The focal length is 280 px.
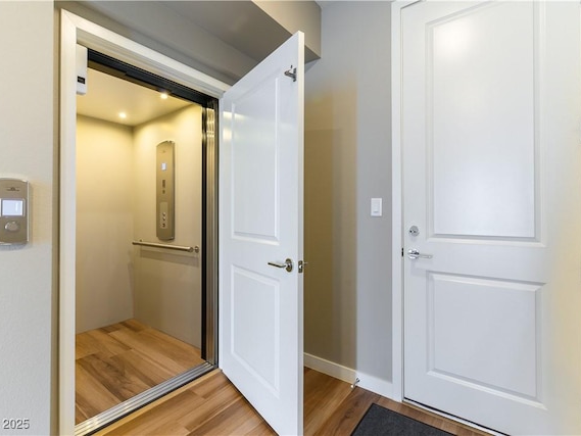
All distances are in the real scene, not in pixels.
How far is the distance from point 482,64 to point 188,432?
8.02ft

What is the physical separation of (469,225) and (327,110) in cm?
120

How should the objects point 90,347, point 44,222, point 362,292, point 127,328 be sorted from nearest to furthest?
point 44,222 → point 362,292 → point 90,347 → point 127,328

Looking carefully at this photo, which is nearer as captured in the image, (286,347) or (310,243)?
(286,347)

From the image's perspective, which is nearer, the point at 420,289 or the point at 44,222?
the point at 44,222

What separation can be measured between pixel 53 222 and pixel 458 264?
198 centimetres

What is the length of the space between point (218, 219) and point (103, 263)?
1.84m

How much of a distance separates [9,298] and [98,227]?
2.22 metres

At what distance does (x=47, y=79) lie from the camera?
44.7 inches

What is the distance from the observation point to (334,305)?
6.52 ft

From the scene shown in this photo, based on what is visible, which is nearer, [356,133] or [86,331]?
[356,133]

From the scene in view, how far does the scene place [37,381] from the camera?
1.10 meters

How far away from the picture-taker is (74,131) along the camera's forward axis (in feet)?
4.24

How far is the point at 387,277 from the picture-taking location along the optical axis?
5.69ft

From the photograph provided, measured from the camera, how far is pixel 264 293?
1.54 m

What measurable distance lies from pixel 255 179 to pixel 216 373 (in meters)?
1.43

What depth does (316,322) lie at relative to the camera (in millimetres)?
2087

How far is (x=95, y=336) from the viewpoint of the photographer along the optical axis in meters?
2.75

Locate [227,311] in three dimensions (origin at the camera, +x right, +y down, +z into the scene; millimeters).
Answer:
(-431, 646, 1930)

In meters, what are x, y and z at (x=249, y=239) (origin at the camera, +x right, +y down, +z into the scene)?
(-0.24, 0.13, 1.67)

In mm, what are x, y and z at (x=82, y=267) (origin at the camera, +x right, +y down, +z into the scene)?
(-2110, 498, 2895)

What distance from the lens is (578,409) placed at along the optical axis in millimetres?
1217

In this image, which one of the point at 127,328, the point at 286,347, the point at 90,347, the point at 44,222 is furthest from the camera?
the point at 127,328
